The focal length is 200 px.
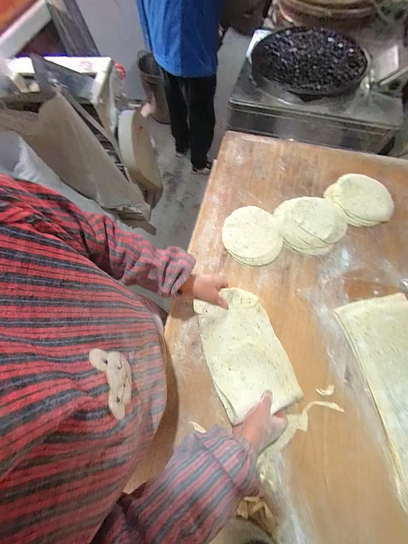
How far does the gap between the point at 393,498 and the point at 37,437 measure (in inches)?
24.09

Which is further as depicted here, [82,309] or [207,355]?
[207,355]

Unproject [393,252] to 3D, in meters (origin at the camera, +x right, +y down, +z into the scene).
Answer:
(0.514, -0.053, 0.543)

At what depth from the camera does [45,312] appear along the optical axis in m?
0.19

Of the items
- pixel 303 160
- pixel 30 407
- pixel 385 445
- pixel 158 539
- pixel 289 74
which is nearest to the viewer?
pixel 30 407

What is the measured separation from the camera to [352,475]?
1.292 feet

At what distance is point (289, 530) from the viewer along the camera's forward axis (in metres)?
0.37

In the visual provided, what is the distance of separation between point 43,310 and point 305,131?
1.32 metres

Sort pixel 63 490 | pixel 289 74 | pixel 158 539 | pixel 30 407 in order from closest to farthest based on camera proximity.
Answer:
pixel 30 407
pixel 63 490
pixel 158 539
pixel 289 74

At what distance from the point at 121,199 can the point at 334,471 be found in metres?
1.45

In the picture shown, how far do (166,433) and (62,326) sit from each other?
13.84 inches

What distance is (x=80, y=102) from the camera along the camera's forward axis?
90.3 cm

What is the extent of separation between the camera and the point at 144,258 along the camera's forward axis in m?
0.36

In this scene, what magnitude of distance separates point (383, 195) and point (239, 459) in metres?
0.72

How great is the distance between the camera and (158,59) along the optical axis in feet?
3.40

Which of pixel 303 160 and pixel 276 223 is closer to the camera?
pixel 276 223

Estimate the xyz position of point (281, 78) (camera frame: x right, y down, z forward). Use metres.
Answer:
(0.353, -0.886, 0.920)

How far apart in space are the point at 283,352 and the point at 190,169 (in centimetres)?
174.1

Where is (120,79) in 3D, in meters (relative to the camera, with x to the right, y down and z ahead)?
(-0.458, -1.060, 1.107)

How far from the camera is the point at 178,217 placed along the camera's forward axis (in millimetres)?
1633

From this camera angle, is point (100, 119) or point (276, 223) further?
point (100, 119)

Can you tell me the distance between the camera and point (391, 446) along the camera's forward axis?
0.39m

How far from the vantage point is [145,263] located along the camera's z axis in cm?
36.3
